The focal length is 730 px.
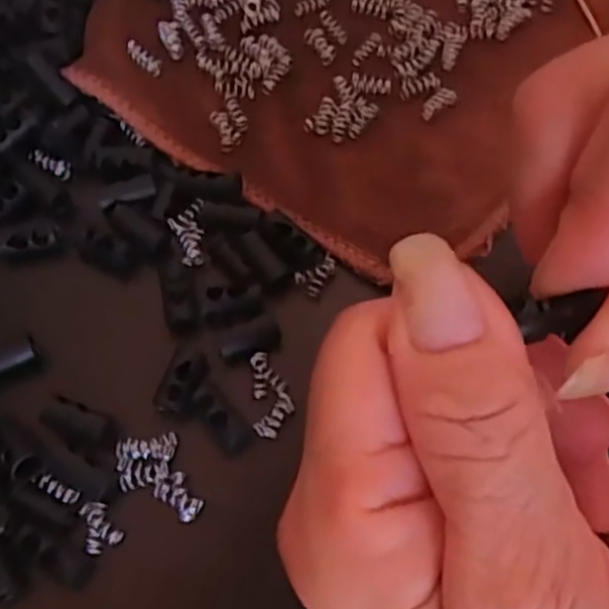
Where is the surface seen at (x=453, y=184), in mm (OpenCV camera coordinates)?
(47, -38, 231)

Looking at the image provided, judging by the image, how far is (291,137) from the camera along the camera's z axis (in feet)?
0.783

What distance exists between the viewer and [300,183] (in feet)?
0.763

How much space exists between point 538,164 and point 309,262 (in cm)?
10.0

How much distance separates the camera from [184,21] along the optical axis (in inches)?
10.21

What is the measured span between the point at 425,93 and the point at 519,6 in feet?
0.172

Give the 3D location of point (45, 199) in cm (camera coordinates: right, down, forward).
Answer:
(-8.1, -3.3, 23.0)

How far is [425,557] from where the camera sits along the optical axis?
122mm

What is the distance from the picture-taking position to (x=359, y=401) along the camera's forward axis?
131mm

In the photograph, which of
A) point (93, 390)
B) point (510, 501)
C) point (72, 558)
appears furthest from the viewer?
point (93, 390)

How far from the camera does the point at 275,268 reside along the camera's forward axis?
21.8 cm

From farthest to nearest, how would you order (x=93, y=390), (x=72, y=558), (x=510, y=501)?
1. (x=93, y=390)
2. (x=72, y=558)
3. (x=510, y=501)

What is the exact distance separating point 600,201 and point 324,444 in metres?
0.063

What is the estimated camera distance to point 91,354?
0.223 meters

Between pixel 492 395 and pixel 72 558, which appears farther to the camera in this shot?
pixel 72 558

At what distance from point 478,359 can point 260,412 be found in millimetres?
97

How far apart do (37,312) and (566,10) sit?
8.26 inches

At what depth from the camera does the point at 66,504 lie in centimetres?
19.3

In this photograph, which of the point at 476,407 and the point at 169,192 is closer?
the point at 476,407

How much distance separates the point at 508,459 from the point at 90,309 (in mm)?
152

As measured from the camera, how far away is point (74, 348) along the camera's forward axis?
22.3 cm

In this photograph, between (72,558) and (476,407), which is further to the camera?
(72,558)

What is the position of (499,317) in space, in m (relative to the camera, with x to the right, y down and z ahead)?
(0.034, 0.002, 0.126)
